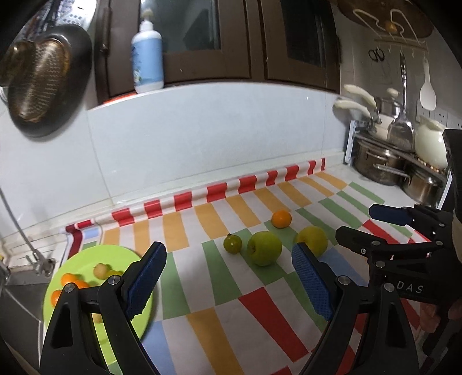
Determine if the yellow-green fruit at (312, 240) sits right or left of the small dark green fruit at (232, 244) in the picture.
right
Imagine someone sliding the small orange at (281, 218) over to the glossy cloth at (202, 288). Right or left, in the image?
left
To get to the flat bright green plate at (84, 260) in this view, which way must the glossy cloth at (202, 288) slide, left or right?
left
